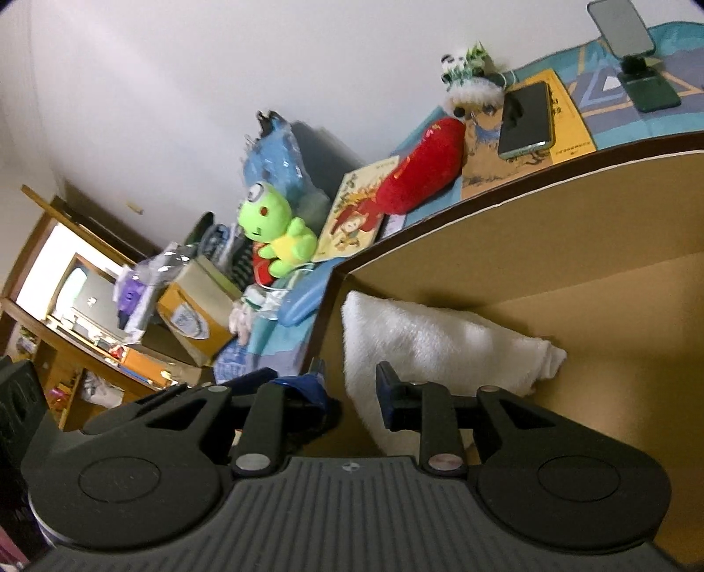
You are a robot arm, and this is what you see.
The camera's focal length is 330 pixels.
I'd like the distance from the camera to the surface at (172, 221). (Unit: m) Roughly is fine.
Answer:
1.24m
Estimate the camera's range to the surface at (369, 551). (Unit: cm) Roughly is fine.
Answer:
4cm
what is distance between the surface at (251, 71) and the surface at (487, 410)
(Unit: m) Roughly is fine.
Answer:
0.69m
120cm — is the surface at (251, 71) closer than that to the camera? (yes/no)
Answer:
Yes
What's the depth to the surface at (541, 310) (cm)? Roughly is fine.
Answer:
23cm
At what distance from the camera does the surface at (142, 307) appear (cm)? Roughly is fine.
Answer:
84cm
